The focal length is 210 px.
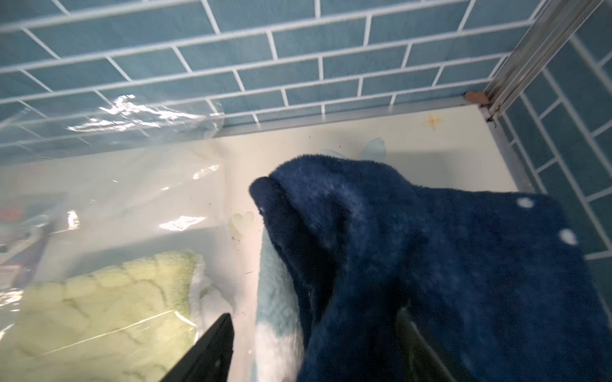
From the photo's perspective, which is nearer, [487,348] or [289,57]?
[487,348]

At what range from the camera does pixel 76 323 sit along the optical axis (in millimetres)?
251

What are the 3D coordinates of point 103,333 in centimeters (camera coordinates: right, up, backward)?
(-23.8, -14.8, -24.9)

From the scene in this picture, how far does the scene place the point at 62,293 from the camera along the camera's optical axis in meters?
0.25

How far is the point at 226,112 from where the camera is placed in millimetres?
369

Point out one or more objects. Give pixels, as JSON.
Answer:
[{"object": "dark blue blanket", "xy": [430, 247]}]

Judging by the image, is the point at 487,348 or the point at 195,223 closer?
the point at 487,348

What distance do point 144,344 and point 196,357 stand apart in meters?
0.25

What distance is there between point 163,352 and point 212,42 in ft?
1.13

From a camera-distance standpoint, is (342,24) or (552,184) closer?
(342,24)

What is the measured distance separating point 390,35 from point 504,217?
0.25 m

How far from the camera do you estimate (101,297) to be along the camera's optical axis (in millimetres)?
252

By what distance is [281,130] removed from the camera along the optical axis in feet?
1.24

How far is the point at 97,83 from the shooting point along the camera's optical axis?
1.017ft

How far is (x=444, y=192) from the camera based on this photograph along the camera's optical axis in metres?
0.18

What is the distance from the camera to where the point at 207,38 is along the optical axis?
0.27m

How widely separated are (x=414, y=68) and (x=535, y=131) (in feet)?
0.69

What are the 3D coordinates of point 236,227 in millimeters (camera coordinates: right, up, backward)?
(-105, -42, -314)
